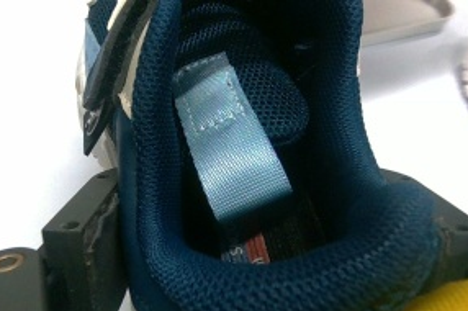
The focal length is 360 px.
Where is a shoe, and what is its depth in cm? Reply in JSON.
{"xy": [272, 279], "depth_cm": 6.1}
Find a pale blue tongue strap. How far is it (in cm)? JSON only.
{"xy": [243, 177], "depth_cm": 8.0}
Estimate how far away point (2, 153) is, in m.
0.218
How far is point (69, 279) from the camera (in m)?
0.075
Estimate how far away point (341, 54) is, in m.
0.084
